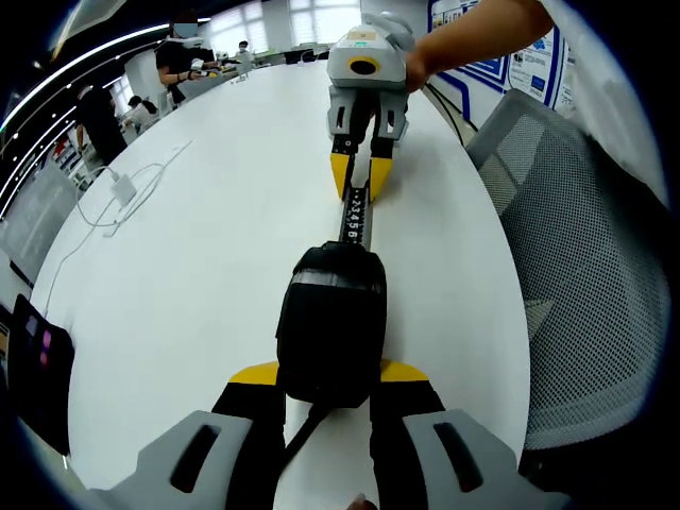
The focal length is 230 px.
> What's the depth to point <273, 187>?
262 mm
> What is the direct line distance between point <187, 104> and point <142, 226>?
1065 mm
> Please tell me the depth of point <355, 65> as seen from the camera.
145 mm
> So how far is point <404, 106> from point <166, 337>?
324 mm
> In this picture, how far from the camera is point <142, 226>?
249 mm
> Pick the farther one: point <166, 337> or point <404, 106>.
point <404, 106>
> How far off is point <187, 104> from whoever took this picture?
796 mm
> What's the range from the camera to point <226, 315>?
172 mm
